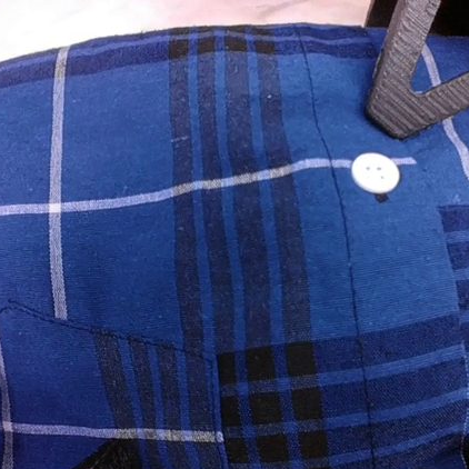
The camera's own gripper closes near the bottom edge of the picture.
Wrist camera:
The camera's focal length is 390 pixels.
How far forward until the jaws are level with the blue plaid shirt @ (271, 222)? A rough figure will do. About 4 centimeters.
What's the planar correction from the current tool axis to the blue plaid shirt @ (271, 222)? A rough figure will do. 1 centimeter to the left / 5 centimeters up.
